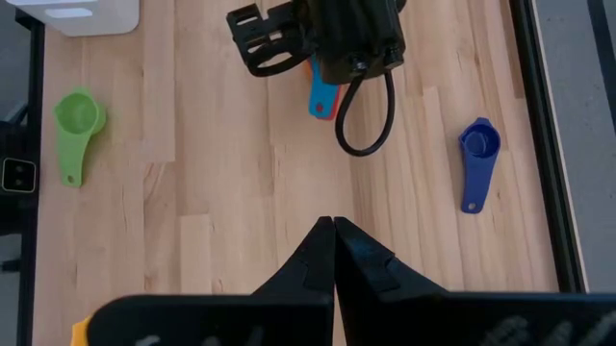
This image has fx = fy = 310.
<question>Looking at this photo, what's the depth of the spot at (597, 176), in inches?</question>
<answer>roughly 52.2 in</answer>
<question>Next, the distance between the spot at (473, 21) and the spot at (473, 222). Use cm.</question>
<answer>roughly 31.2 cm</answer>
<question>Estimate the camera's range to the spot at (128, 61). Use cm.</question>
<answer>roughly 47.2 cm</answer>
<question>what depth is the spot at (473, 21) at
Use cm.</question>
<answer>roughly 49.0 cm</answer>
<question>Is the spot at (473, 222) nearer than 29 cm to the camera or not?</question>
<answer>no</answer>
